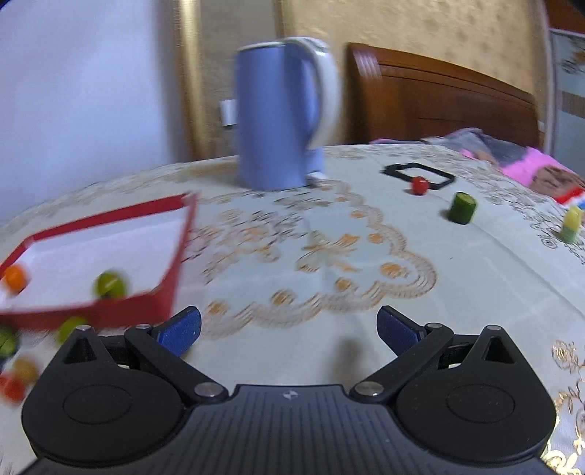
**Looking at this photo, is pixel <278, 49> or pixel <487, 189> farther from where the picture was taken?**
Pixel <487, 189>.

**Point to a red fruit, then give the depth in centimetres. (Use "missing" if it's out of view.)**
<419, 185>, 35 cm

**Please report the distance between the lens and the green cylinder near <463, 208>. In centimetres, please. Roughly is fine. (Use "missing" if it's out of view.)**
Roughly 27 cm.

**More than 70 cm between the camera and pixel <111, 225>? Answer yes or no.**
No.

